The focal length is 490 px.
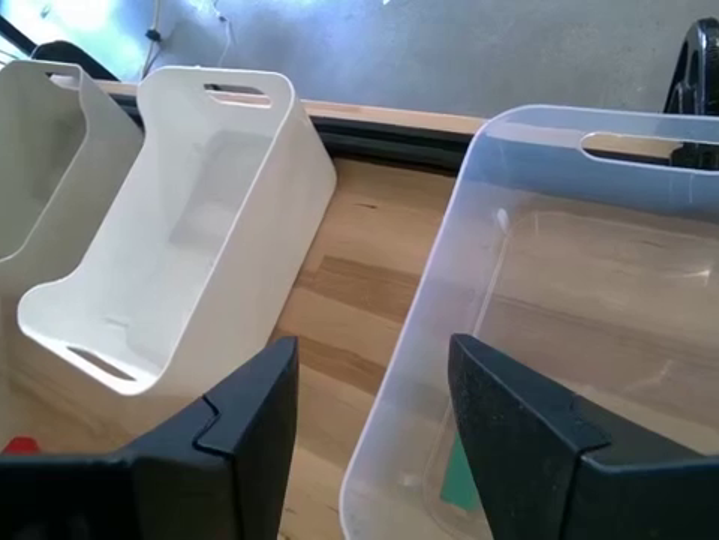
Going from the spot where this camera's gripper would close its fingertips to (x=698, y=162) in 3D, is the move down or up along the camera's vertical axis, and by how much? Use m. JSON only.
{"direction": "up", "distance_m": 0.067}

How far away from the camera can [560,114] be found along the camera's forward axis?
21.5cm

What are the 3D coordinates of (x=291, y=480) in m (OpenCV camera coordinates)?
(-0.040, 0.122, 0.280)

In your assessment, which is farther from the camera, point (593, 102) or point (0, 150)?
point (593, 102)

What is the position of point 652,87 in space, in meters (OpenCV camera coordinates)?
(0.721, -0.450, 1.234)

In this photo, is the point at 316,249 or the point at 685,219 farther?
the point at 316,249

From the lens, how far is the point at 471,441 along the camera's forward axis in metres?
0.093

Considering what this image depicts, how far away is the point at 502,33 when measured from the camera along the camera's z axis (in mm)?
1460

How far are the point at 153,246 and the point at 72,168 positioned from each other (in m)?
0.095

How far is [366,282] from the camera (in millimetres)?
306

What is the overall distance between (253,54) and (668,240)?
6.188ft

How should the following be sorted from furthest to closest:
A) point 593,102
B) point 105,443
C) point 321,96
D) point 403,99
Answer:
point 321,96 > point 403,99 > point 593,102 > point 105,443

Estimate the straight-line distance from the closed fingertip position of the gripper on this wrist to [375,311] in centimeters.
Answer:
18.8

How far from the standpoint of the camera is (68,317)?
315mm

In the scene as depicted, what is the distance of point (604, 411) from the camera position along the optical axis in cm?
7.2

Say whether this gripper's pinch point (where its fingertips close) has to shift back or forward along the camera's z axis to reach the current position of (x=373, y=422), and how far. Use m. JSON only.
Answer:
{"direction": "forward", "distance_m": 0.082}

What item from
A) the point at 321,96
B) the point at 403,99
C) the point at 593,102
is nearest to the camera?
the point at 593,102

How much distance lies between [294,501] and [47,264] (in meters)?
0.275

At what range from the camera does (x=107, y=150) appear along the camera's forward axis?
1.313 ft

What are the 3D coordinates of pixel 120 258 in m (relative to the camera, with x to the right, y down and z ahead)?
(-0.176, -0.008, 0.349)

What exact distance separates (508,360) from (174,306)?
0.309 m

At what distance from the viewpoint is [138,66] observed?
7.149 ft

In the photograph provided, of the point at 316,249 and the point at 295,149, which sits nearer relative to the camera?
the point at 295,149

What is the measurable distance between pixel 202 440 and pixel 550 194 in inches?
10.25

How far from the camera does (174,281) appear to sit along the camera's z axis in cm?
36.2

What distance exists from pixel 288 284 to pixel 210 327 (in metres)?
0.074

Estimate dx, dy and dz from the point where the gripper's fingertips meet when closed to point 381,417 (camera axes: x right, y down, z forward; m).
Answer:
(0.004, 0.040, 0.086)
